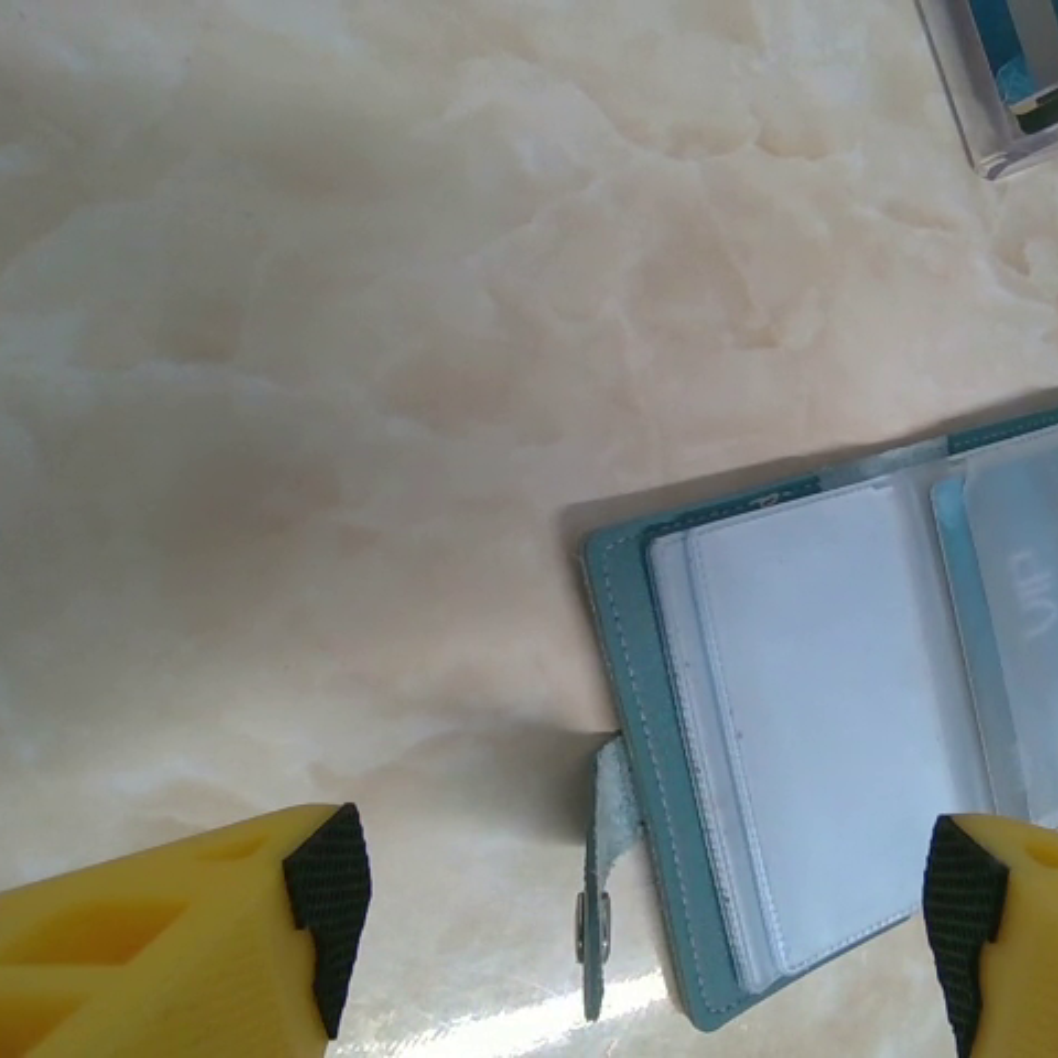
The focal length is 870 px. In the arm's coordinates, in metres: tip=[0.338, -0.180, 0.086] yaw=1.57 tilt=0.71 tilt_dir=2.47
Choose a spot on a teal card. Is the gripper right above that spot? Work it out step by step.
Teal card: pixel (1054, 640)
Spot straight below the gripper: (457, 751)
Offset right in the image ≈ 0.142 m
Offset up in the image ≈ 0.019 m
Image right, in the arm's axes = (cos(yaw), sin(yaw)) = (cos(1.57), sin(1.57)) = (0.001, 1.000)
Image up, in the arm's axes = (-sin(yaw), cos(yaw)) = (-1.000, 0.001)
Move = offset right × image right + offset up × image up = 0.142 × (0.001, 1.000) + 0.019 × (-1.000, 0.001) = (-0.019, 0.142) m
Goal = tip + move = (0.338, -0.180) + (-0.019, 0.142) = (0.319, -0.038) m
Length of the move = √((-0.019)² + 0.142²) = 0.143 m
Lined up (within 0.02 m)? 0.143 ≥ 0.02, so no
